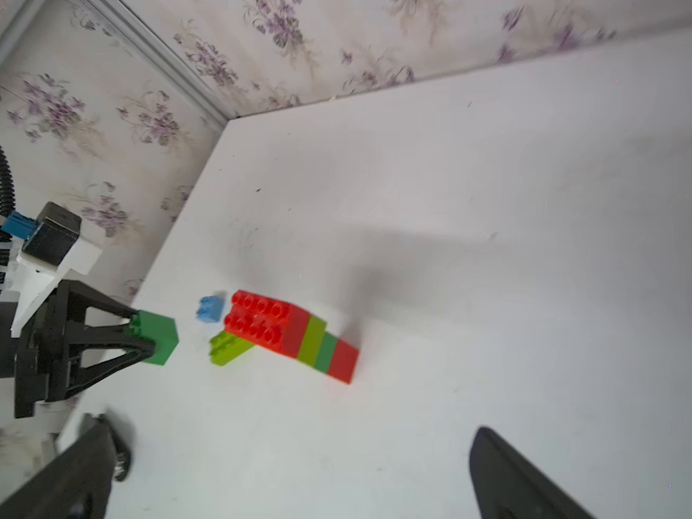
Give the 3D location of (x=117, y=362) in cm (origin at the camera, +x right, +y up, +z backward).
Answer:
(-19.9, -8.4, -28.7)

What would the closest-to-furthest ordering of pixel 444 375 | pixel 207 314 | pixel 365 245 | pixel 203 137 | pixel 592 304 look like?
pixel 592 304
pixel 444 375
pixel 365 245
pixel 207 314
pixel 203 137

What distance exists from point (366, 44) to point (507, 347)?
1.325ft

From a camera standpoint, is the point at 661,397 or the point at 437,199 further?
the point at 437,199

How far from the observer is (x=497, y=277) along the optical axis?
0.319 m

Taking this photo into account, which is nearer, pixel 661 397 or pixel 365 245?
pixel 661 397

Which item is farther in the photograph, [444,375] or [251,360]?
[251,360]

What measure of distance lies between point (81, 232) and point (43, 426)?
0.654m

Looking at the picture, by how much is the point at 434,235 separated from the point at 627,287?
0.141 m

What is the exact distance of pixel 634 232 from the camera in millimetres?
283

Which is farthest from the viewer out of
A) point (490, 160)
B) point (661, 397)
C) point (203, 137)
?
point (203, 137)

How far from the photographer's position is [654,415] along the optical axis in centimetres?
24.2

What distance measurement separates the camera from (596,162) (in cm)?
31.5

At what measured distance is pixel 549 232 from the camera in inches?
12.29

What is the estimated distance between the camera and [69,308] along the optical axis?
267 millimetres

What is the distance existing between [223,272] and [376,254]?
27.0 cm

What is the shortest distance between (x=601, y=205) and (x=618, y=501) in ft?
0.589

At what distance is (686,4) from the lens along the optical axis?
1.129 feet

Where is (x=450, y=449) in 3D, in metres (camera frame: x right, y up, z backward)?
(0.072, -0.129, -0.286)

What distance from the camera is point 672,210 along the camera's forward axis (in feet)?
0.909

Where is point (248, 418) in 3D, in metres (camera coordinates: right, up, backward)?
(-0.112, -0.166, -0.399)

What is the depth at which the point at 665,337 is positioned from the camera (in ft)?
0.831

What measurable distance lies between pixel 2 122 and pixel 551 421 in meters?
0.828
